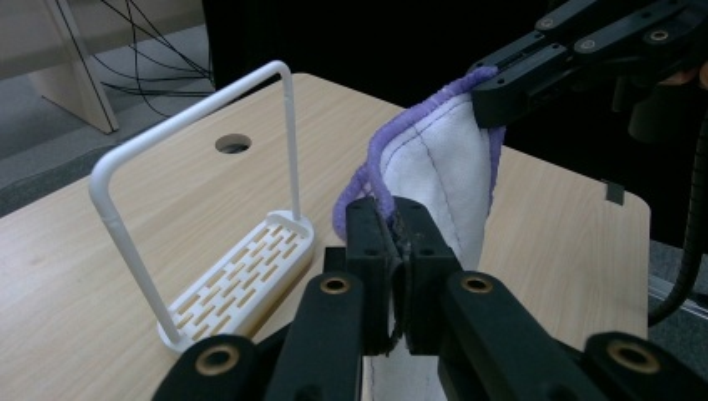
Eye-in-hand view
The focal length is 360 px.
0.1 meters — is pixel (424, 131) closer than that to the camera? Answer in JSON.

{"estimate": false}

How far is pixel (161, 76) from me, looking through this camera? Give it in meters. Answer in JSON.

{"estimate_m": 1.917}

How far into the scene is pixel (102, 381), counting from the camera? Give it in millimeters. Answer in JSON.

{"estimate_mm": 271}

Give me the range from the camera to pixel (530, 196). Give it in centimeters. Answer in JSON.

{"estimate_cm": 47.4}

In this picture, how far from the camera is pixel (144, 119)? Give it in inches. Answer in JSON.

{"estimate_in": 65.3}

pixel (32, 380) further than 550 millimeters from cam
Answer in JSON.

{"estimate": false}

